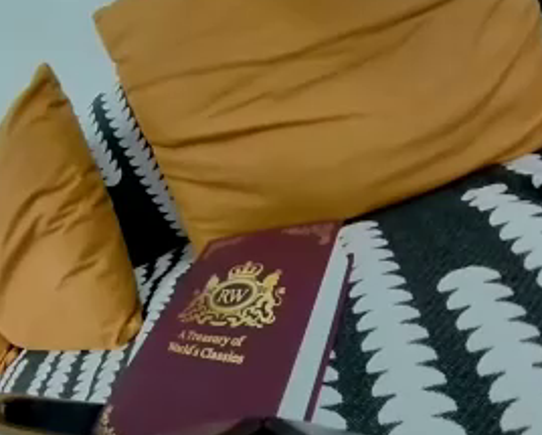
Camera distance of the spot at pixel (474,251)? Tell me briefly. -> 20.5 centimeters or so.
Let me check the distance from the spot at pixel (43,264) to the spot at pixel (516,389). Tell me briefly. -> About 47.0 centimeters apart.
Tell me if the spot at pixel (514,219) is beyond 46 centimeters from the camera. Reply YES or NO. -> NO
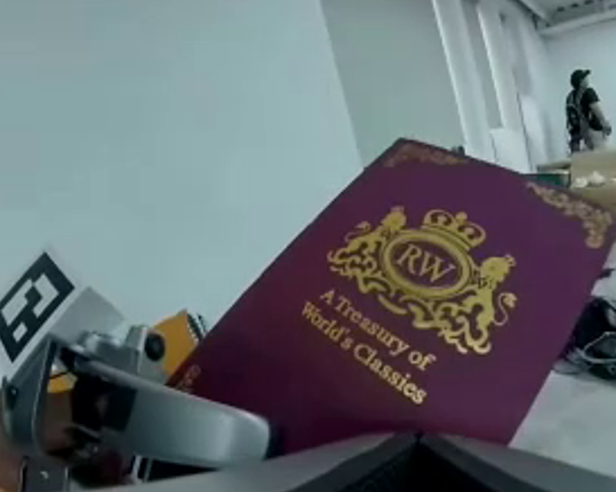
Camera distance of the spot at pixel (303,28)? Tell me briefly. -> 160.0 centimeters or so.
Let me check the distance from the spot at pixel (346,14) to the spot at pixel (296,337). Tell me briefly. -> About 233.0 centimeters apart.
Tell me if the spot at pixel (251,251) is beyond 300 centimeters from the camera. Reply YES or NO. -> NO
